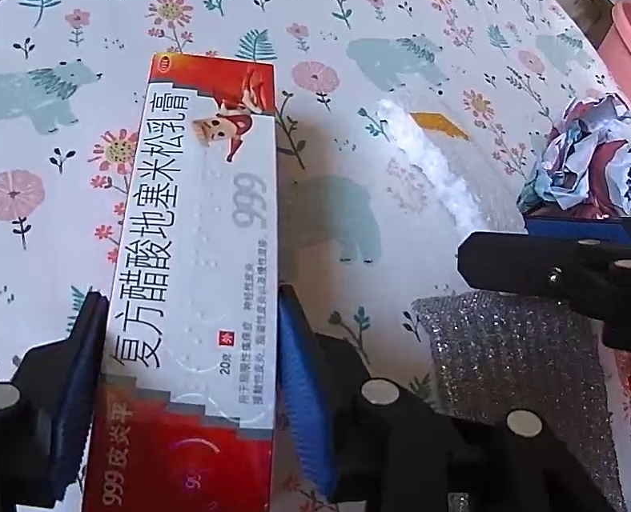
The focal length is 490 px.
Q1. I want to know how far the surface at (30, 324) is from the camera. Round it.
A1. around 0.12 m

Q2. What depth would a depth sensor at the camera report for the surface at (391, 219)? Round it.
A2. around 0.19 m

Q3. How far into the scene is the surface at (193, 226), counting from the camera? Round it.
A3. around 0.12 m

